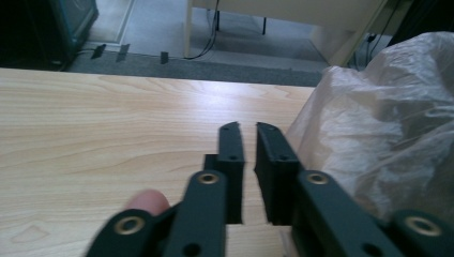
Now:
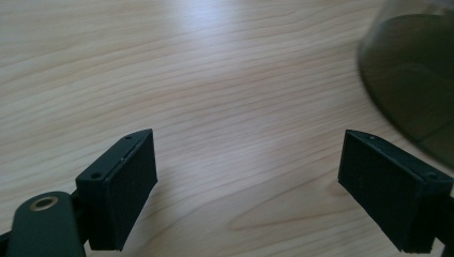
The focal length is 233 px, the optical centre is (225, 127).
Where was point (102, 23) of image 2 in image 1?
out of view
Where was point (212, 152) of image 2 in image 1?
out of view
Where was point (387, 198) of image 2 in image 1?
on the gripper
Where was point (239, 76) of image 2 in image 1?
out of view
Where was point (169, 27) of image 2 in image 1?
out of view
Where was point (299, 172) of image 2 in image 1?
out of view
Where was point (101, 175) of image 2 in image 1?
on the gripper
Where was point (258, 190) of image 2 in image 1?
out of view
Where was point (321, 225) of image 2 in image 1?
out of view
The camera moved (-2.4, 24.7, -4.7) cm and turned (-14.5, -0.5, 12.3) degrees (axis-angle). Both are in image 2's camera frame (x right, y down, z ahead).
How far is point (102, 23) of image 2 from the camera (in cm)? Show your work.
Same point in image 1: out of view, so can't triangulate
Depth by eye ≈ 16.2 cm
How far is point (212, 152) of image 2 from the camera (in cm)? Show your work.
Same point in image 1: out of view, so can't triangulate
Depth by eye ≈ 11.7 cm
